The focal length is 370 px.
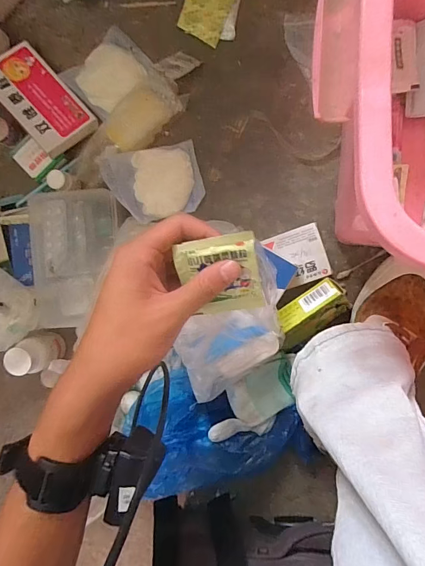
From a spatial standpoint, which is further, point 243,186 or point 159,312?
point 243,186

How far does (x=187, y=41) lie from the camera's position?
0.49 metres

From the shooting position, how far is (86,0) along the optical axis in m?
0.49

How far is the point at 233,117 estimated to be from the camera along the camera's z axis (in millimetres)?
498

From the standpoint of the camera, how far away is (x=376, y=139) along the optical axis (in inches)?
8.89

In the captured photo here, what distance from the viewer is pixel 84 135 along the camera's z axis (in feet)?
1.64

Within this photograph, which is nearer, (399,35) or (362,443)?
(362,443)

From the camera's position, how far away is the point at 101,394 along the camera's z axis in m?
0.24

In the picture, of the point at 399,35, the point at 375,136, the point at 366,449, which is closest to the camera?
the point at 375,136

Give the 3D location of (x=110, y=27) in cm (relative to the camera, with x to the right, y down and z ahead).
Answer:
(-13.6, -34.0, 49.7)

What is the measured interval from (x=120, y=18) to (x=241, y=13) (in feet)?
0.53

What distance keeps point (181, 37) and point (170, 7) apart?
4.4cm

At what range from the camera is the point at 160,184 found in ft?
1.62

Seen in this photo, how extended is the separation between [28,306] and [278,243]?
323 millimetres

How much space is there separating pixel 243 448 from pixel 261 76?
48.7 centimetres

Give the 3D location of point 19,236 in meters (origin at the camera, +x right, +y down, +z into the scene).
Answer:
(-0.259, -0.063, 0.500)

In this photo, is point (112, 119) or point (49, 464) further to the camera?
point (112, 119)

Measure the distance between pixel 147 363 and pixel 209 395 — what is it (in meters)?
0.20

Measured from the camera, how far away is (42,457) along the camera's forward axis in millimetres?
247

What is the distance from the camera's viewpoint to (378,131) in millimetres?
226

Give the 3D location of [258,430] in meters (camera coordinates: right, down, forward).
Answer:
(0.061, 0.193, 0.487)

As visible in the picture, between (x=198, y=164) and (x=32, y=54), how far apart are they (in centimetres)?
26.2

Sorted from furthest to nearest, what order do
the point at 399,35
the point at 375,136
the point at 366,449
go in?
the point at 399,35
the point at 366,449
the point at 375,136
